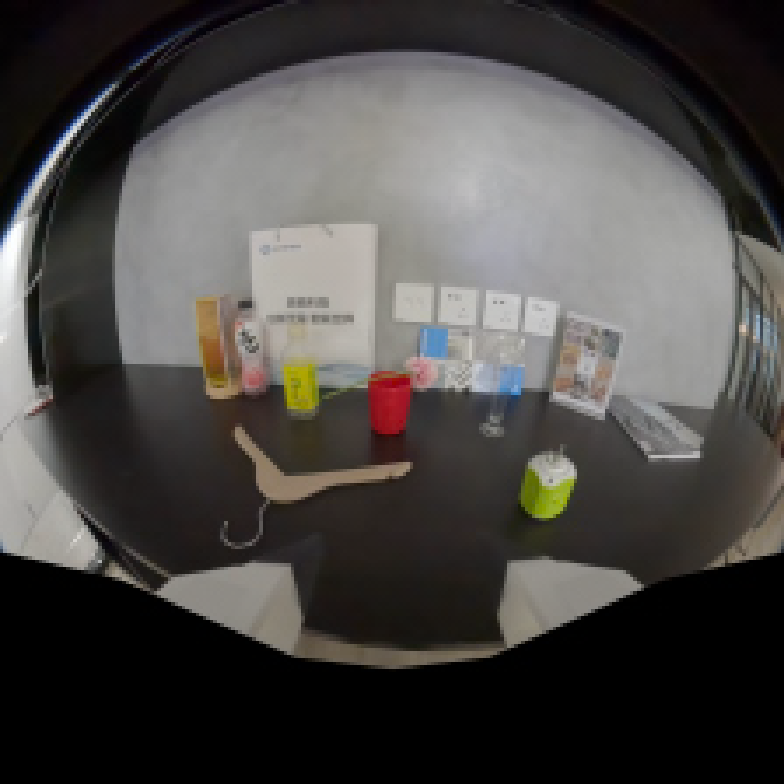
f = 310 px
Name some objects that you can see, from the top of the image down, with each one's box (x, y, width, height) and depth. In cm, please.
- white wall socket: [392, 284, 42, 42]; 65.5 cm
- white wall socket: [438, 287, 42, 39]; 64.9 cm
- white wall socket: [483, 290, 39, 42]; 64.3 cm
- orange box: [196, 294, 42, 98]; 53.9 cm
- white wall socket: [525, 298, 35, 38]; 63.4 cm
- pink bottle: [234, 301, 36, 95]; 54.8 cm
- magazine: [550, 312, 73, 108]; 57.6 cm
- yellow drink bottle: [280, 322, 38, 98]; 50.2 cm
- clear glass: [480, 332, 45, 106]; 51.3 cm
- pink flower: [402, 357, 36, 35]; 51.7 cm
- red cup: [368, 371, 42, 63]; 46.8 cm
- wooden clothes hanger: [220, 427, 193, 123]; 37.5 cm
- green container: [518, 448, 60, 74]; 31.0 cm

